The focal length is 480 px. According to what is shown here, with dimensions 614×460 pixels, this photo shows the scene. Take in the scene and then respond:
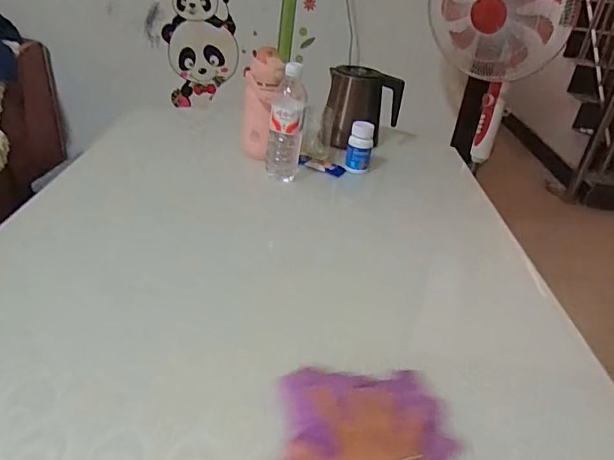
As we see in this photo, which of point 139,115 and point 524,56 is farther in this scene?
point 139,115

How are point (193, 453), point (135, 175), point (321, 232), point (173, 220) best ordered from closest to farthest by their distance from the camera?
point (193, 453) → point (135, 175) → point (173, 220) → point (321, 232)

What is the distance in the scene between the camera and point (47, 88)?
1.825m

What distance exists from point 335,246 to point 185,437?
88.0 centimetres

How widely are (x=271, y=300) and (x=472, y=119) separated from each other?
43.65 inches

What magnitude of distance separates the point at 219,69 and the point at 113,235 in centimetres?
107.3

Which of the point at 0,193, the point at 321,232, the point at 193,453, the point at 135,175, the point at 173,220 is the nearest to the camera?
the point at 193,453

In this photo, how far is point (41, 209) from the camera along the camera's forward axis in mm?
816

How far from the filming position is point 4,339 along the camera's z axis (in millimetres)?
555

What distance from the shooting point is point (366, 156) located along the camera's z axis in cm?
103.0

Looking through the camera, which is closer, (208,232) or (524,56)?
(208,232)

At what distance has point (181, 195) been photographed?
1.165m

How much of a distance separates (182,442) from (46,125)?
5.769ft

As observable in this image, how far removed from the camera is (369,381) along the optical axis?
0.519 m

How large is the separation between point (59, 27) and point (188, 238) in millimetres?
1111

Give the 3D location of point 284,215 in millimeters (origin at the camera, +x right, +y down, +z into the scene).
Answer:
(-60, -38, 1259)

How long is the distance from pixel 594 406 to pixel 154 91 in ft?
5.911

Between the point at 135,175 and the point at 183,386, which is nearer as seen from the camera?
the point at 183,386

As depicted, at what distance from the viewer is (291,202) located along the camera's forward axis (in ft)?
4.094

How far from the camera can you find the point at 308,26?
5.717ft

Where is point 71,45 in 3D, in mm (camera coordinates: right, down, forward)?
(-876, -687, 1782)

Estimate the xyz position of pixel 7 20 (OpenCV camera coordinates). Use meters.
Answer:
(-1.030, -0.722, 1.649)

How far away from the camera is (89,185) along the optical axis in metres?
0.923
